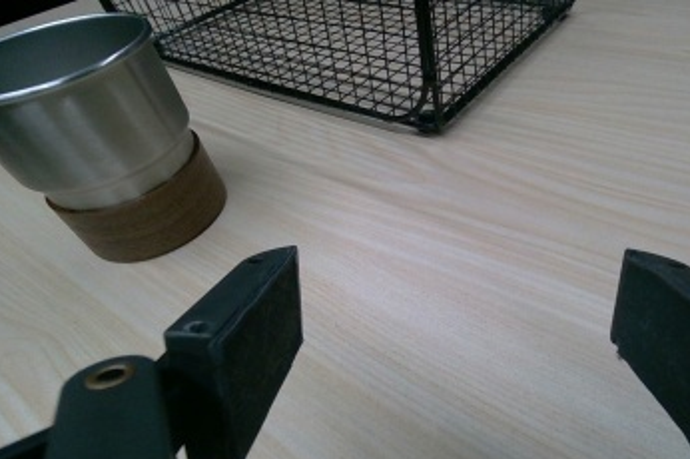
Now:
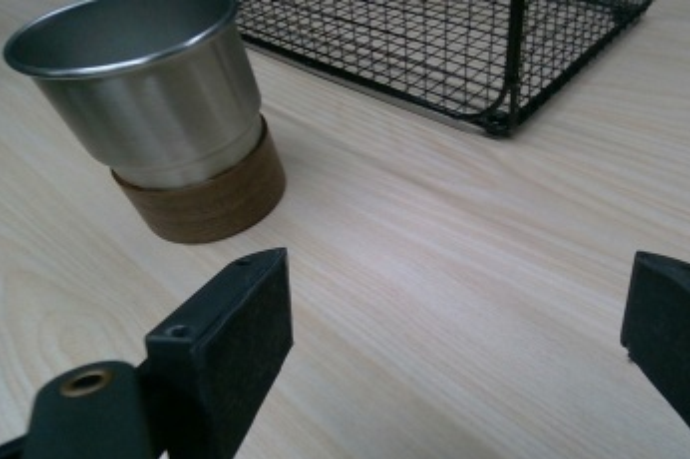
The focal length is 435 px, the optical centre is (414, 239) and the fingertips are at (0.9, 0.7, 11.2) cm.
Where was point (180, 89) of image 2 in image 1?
[99, 109]
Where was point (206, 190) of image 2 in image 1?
[139, 206]
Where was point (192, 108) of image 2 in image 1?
[114, 126]
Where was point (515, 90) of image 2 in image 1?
[436, 88]
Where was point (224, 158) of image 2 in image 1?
[155, 174]
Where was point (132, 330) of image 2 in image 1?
[72, 349]
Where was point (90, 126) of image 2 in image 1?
[13, 152]
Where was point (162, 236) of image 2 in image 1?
[102, 256]
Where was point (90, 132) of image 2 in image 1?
[14, 158]
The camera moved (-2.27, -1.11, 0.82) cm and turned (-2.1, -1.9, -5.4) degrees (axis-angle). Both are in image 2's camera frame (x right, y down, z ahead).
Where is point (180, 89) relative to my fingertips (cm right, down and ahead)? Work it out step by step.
Match in image 1: (99, 109)
Lens distortion: small
Corrected for the turn = (99, 109) rotated by (2.1, 1.9, 5.4) degrees = (131, 66)
Disparity in x = 131 - 180 = -49 px
Pixels from centre = 131 - 414 = -283 px
Depth = (focal length * move right - pixels from centre * move ahead) / disparity = (435 * (-2.27) - (-283) * 0.82) / (-49) = (-987.45 - (-232.06)) / (-49) = -755.39 / (-49) = 15.4 cm
Right of the camera = (x - centre x) * depth / focal length = (180 - 414) * 15.4 / 435 = -8.3 cm
Down from the camera = (y - centre y) * depth / focal length = (89 - 239) * 15.4 / 435 = -5.3 cm
From the fingertips = (right, down, depth) - fingertips = (-8.3, -5.3, 15.4) - (0.9, 0.7, 11.2) = (-9.2, -6.0, 4.2) cm
If I closed now, would that point be between the fingertips? no
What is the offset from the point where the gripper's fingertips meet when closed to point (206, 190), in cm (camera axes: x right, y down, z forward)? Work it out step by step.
Match in image 1: (139, 206)
Lens distortion: small
Corrected for the turn = (139, 206) rotated by (2.1, 1.9, 5.4) degrees = (163, 166)
Disparity in x = 163 - 206 = -43 px
Pixels from centre = 163 - 414 = -251 px
Depth = (focal length * move right - pixels from centre * move ahead) / disparity = (435 * (-2.27) - (-251) * 0.82) / (-43) = (-987.45 - (-205.82)) / (-43) = -781.63 / (-43) = 18.2 cm
Right of the camera = (x - centre x) * depth / focal length = (206 - 414) * 18.2 / 435 = -8.7 cm
Down from the camera = (y - centre y) * depth / focal length = (190 - 239) * 18.2 / 435 = -2.1 cm
From the fingertips = (right, down, depth) - fingertips = (-8.7, -2.1, 18.2) - (0.9, 0.7, 11.2) = (-9.6, -2.8, 7.0) cm
If I closed now, would that point be between the fingertips? no
